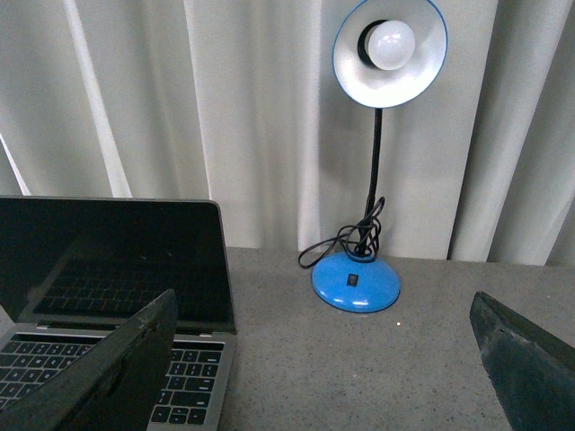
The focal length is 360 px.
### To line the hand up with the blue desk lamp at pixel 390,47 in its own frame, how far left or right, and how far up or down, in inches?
Right 3.8in, then up 1.6in

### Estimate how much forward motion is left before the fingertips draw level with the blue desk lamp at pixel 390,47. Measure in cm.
32.9cm

